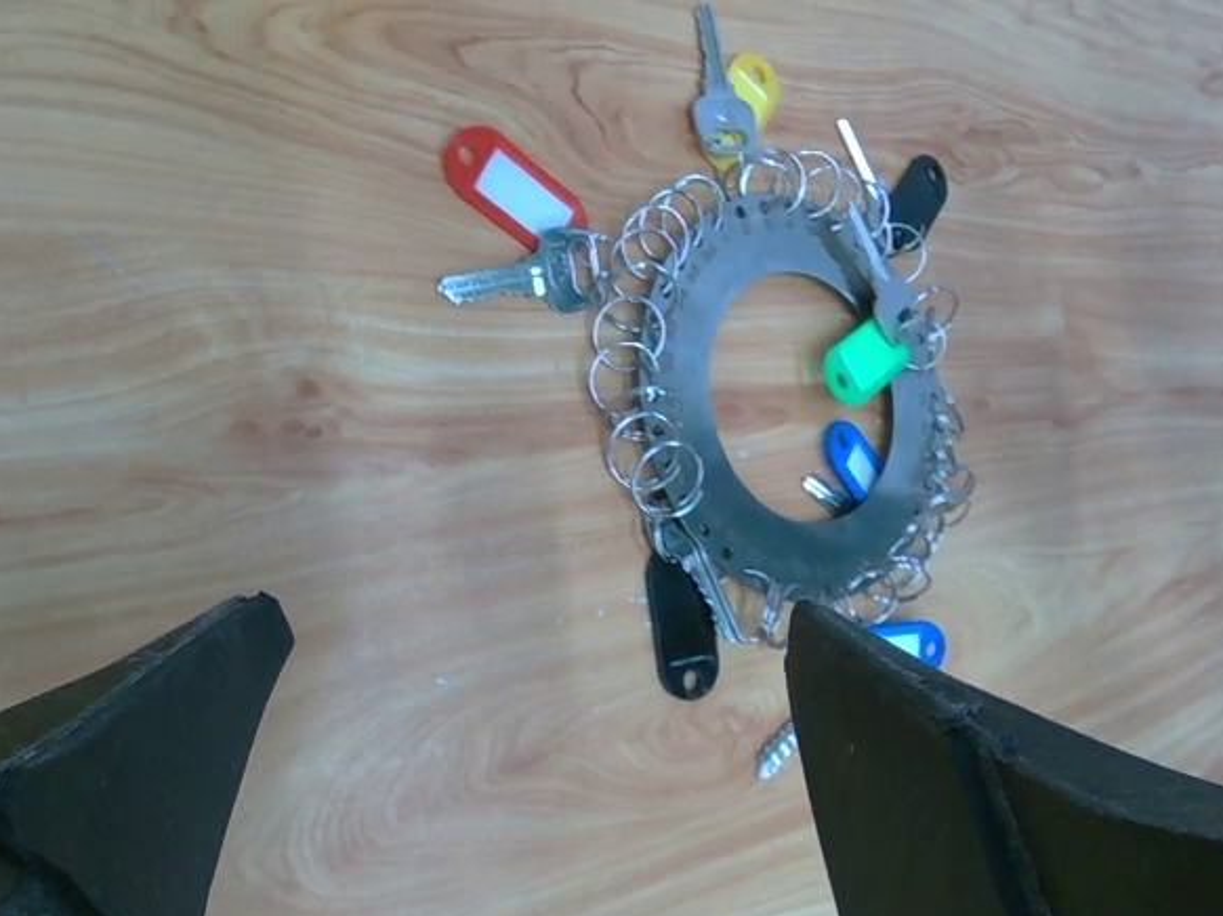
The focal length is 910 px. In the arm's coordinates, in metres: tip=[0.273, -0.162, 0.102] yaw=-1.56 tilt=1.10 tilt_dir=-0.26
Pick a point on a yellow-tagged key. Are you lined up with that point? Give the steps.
Yellow-tagged key: at (753, 78)
Going straight down, the gripper lands at: (346, 623)
Offset right in the image ~ 0.133 m
Offset up in the image ~ 0.191 m
Image right, in the arm's axes = (cos(yaw), sin(yaw)) = (cos(-1.56), sin(-1.56)) = (0.011, -1.000)
Image up, in the arm's axes = (-sin(yaw), cos(yaw)) = (1.000, 0.011)
Move = offset right * image right + offset up * image up = 0.133 * (0.011, -1.000) + 0.191 * (1.000, 0.011) = (0.192, -0.131) m
Target = tip + move = (0.273, -0.162) + (0.192, -0.131) = (0.465, -0.293) m
Distance to move = sqrt(0.192**2 + (-0.131)**2) = 0.232 m
Lined up (within 0.02 m)? 0.232 >= 0.02, so no
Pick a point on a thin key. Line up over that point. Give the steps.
Thin key: at (728, 131)
Going straight down, the gripper lands at: (346, 623)
Offset right in the image ~ 0.121 m
Offset up in the image ~ 0.166 m
Image right, in the arm's axes = (cos(yaw), sin(yaw)) = (cos(-1.56), sin(-1.56)) = (0.011, -1.000)
Image up, in the arm's axes = (-sin(yaw), cos(yaw)) = (1.000, 0.011)
Move = offset right * image right + offset up * image up = 0.121 * (0.011, -1.000) + 0.166 * (1.000, 0.011) = (0.167, -0.119) m
Target = tip + move = (0.273, -0.162) + (0.167, -0.119) = (0.440, -0.281) m
Distance to move = sqrt(0.167**2 + (-0.119)**2) = 0.205 m
Lined up to begin with (within 0.02 m)? 0.205 >= 0.02, so no
